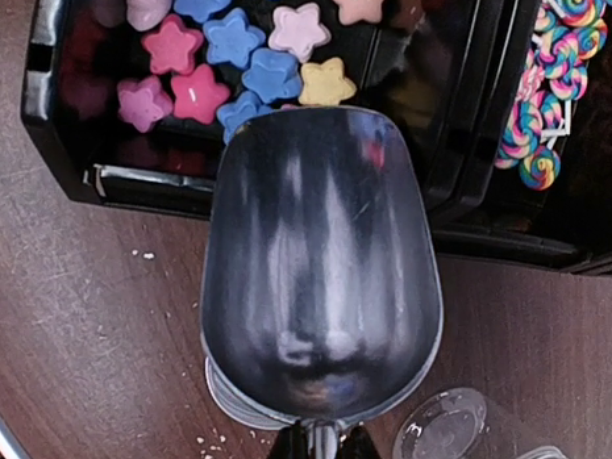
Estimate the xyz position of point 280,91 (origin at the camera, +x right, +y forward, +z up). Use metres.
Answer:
(-0.009, 0.158, 0.051)

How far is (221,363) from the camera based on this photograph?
96 millimetres

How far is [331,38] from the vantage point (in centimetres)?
15.6

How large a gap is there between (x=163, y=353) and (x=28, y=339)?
0.075 meters

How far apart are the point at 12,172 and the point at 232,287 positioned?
0.154 metres

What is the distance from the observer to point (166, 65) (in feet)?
0.499

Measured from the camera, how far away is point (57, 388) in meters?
0.208

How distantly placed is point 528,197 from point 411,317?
0.506ft

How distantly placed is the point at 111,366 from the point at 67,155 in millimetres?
140

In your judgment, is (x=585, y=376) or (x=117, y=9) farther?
(x=585, y=376)

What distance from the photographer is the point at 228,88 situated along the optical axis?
0.162 meters

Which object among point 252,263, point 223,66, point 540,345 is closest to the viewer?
point 252,263

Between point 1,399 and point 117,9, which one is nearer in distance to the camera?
point 117,9

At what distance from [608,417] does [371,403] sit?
1.525ft

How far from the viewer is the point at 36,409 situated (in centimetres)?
20.6

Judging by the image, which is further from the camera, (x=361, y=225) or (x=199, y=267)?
(x=199, y=267)

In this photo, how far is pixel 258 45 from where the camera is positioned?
153mm

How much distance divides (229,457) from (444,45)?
0.814 feet

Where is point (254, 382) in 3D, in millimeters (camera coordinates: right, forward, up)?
(-11, 93, -33)

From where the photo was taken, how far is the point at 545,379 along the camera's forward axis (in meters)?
0.325

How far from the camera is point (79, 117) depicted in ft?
0.391

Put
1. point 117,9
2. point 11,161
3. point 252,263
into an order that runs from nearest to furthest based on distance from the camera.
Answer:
1. point 252,263
2. point 117,9
3. point 11,161

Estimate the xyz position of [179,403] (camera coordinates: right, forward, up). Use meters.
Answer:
(-0.071, 0.231, -0.097)
